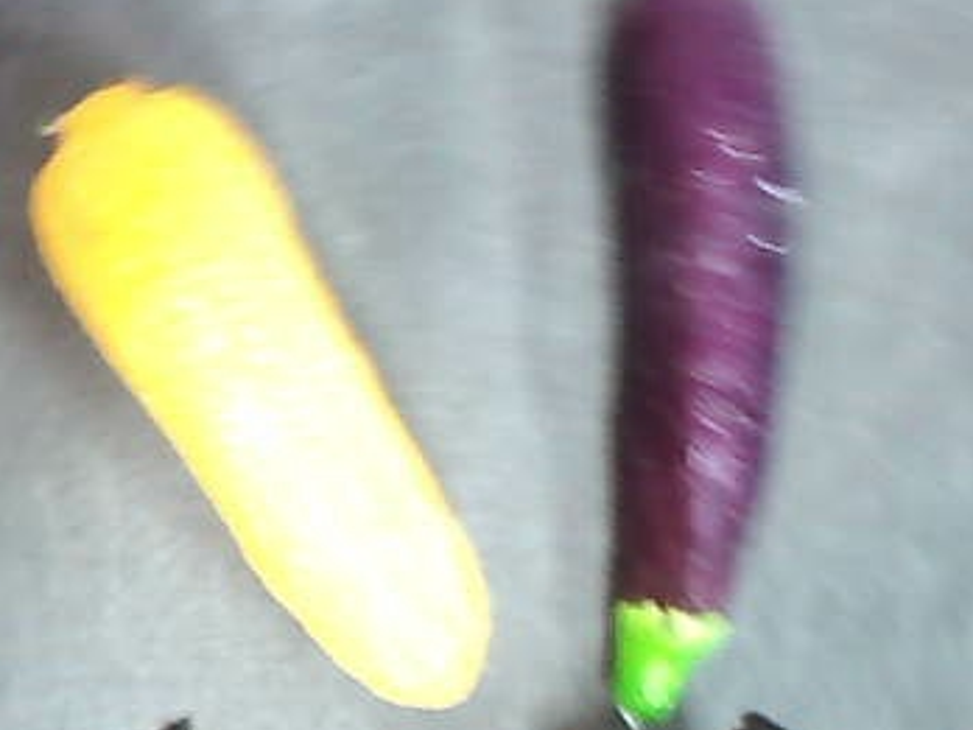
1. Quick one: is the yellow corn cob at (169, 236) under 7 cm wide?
Yes
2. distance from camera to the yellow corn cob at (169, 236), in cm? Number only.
22.8
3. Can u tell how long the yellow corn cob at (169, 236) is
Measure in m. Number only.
0.134
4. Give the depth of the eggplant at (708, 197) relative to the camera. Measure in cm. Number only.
28.2
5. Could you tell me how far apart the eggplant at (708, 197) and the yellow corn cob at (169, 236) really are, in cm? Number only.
12.2
